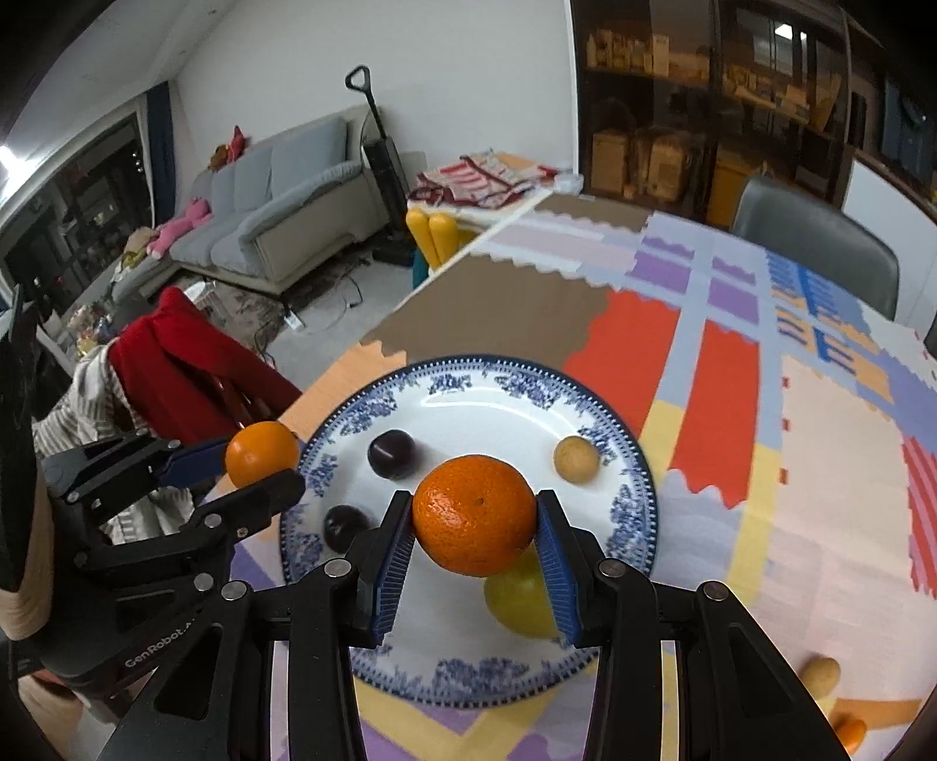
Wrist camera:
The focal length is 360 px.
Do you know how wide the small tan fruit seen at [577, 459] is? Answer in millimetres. about 28 mm
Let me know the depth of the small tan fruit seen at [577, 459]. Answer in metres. about 0.188 m
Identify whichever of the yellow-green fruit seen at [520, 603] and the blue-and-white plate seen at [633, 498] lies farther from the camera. the blue-and-white plate
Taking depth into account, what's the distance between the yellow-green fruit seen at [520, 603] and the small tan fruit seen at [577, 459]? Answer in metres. about 0.087 m
